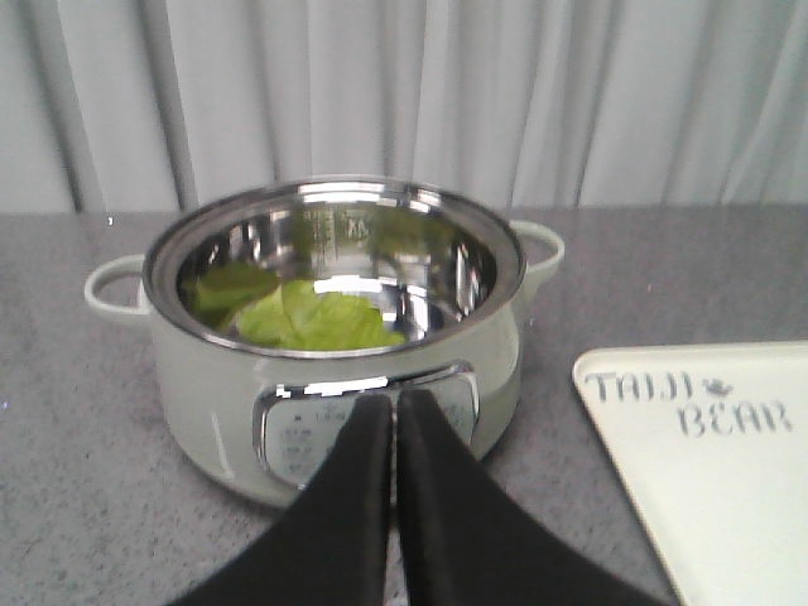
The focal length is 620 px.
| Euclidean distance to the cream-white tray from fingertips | 40.0 cm |
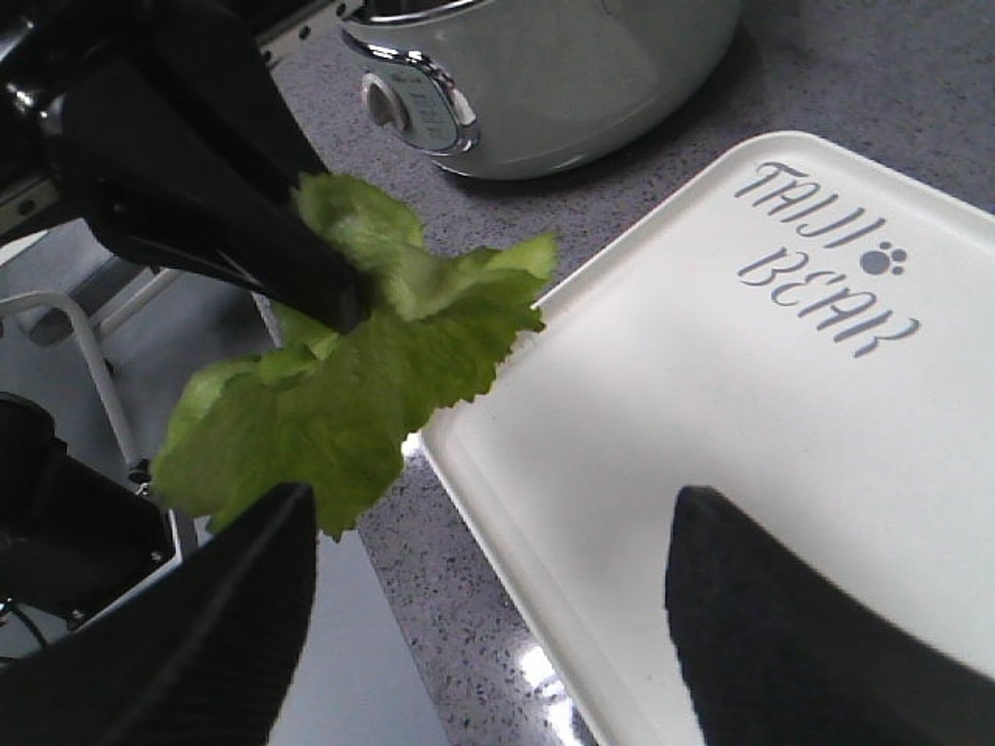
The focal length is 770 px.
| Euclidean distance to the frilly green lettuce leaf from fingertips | 10.6 cm |
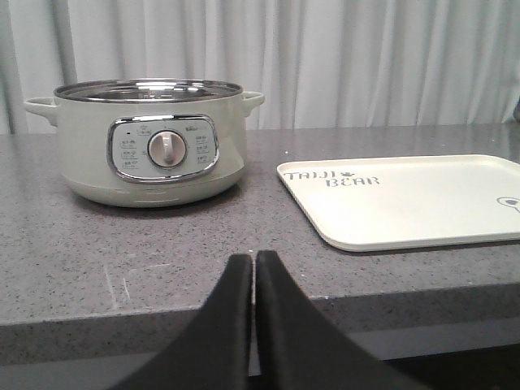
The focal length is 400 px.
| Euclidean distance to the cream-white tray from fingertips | 44.7 cm |
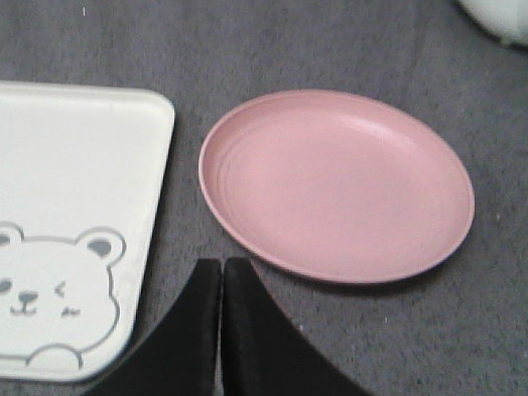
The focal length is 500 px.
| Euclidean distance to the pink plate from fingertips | 28.9 cm |
